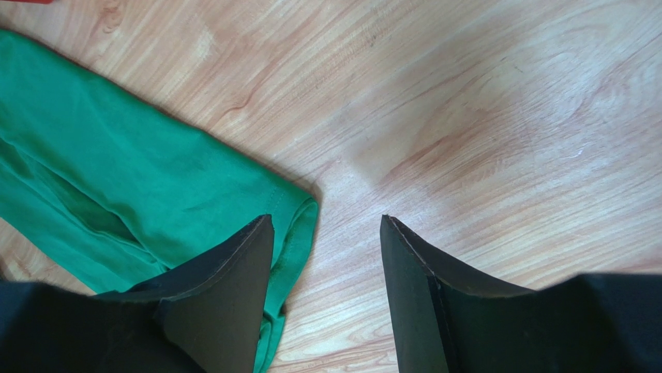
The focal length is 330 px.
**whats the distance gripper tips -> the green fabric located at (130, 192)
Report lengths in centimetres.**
Estimated at 20.9 centimetres.

